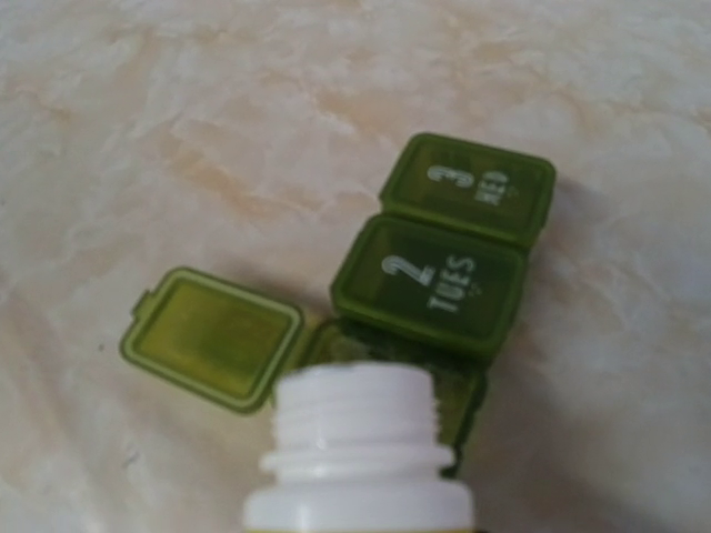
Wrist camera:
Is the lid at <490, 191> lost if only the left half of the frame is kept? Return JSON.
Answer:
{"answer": "yes"}
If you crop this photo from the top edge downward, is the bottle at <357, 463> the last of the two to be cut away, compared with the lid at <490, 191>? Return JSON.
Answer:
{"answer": "yes"}
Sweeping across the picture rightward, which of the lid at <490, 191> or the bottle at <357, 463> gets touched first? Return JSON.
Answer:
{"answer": "the bottle"}
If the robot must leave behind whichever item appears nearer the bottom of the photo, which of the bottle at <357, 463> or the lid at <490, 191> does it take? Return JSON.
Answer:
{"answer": "the lid"}
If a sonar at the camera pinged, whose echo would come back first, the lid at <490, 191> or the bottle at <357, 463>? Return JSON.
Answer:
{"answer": "the bottle"}
